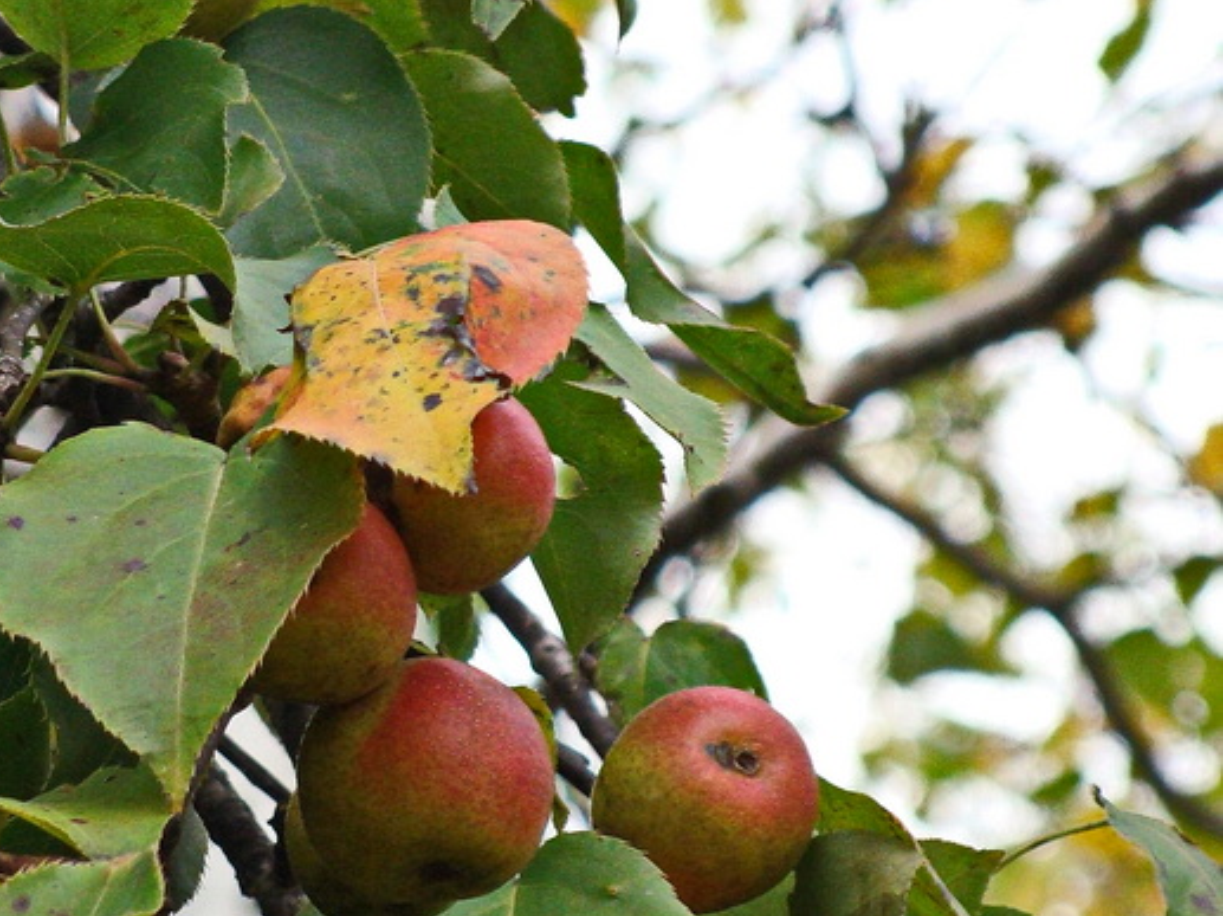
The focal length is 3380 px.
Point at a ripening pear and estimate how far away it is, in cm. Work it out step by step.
Location: (426, 784)
Endpoints: (306, 829), (545, 742)
Span in pixels = sqrt((545 - 306)**2 + (829 - 742)**2) = 254 px
Actual span ~ 4.9 cm
Distance = focal length * actual span / span in pixels = 3380 * 4.9 / 254 = 65.2 cm
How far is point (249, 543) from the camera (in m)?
0.605
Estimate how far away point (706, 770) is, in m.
0.701
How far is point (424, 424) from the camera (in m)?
0.590
